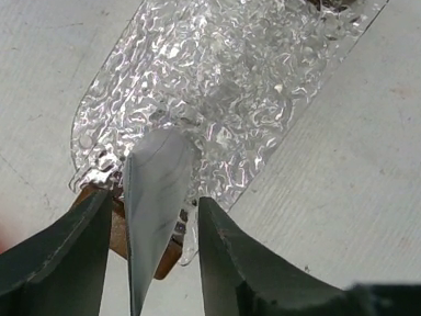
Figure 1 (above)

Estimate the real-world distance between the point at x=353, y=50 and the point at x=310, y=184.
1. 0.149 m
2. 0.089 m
2
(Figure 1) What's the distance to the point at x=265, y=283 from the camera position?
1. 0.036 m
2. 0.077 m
2
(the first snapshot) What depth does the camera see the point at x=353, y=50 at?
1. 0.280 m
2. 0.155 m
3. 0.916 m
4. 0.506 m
1
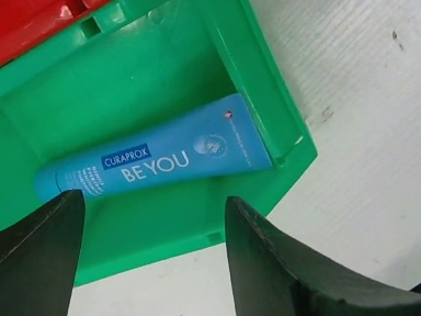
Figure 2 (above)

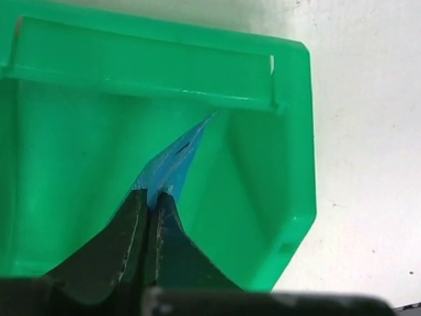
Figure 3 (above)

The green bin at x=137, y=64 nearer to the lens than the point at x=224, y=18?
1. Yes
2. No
1
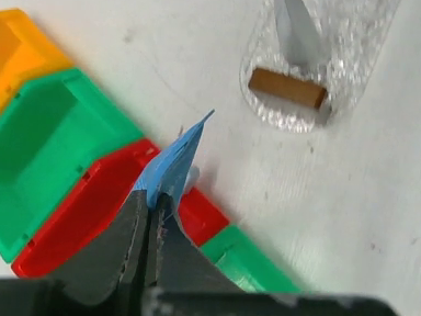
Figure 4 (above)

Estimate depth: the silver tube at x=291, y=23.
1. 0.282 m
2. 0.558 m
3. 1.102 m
1
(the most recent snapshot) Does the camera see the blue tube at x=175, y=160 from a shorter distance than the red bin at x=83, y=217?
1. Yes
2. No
1
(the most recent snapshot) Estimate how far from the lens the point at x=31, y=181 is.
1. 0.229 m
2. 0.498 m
2
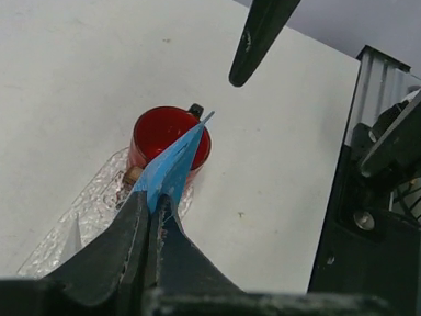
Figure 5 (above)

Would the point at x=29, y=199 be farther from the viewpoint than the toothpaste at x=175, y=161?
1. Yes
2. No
1
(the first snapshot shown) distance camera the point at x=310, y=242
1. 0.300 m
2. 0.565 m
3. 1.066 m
1
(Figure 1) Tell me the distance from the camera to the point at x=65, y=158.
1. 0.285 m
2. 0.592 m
1
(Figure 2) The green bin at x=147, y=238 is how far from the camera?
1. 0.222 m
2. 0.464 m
1
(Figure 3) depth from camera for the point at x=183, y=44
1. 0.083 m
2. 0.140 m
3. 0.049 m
2
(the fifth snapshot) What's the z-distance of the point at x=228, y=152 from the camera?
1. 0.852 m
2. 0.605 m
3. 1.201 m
2
